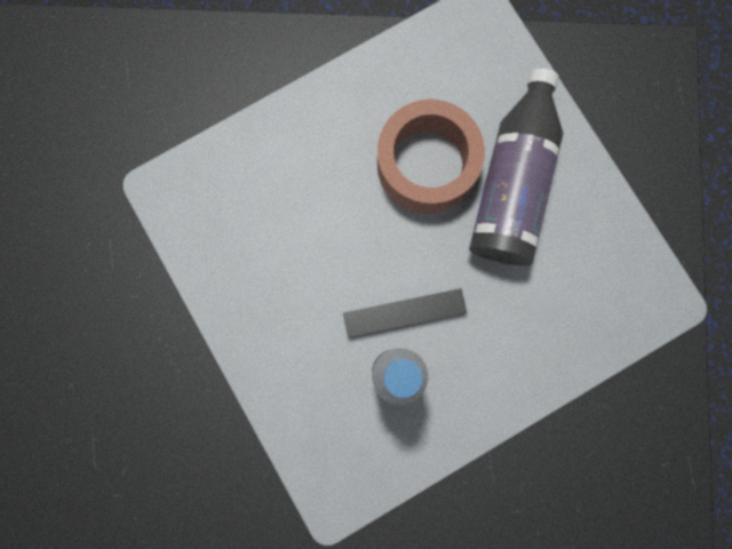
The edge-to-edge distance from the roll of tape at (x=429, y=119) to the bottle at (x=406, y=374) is 14.6 cm.
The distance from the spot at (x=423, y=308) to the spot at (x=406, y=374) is 15.7 cm.
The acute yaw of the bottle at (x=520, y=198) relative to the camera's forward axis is 17 deg.
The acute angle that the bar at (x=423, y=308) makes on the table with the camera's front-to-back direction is 80 deg.
